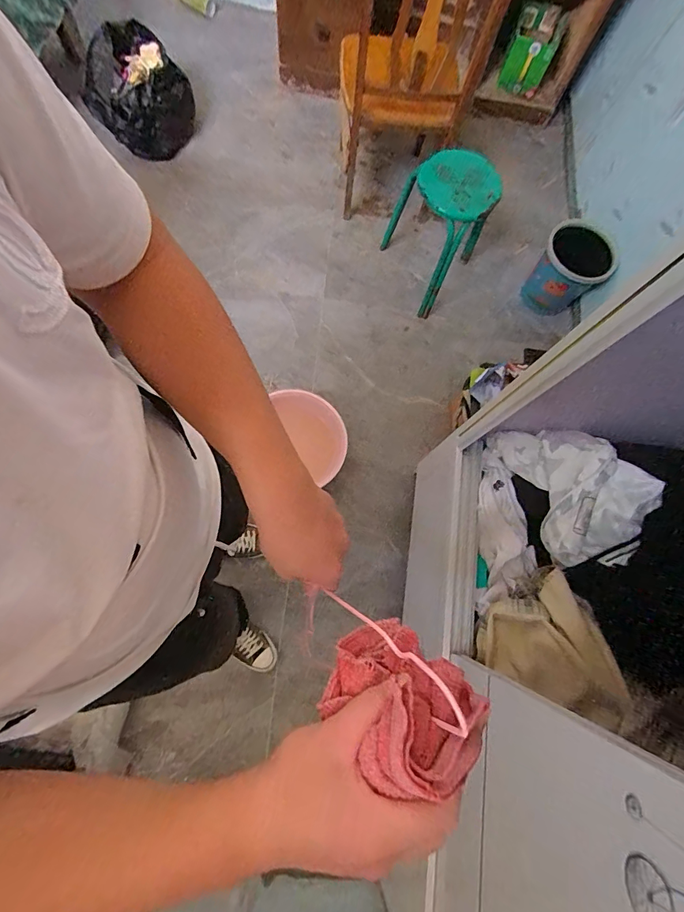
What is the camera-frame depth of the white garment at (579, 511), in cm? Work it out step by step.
Opposite edges: (500, 431), (582, 562)
True size across the line of sight ≈ 33.3 cm
Size in the image = √((582 − 500)² + (562 − 431)²) = 155 px
Focal length ≈ 410 px
Distance = focal length × true size / size in the image = 410 × 33.3 / 155 = 88.1 cm
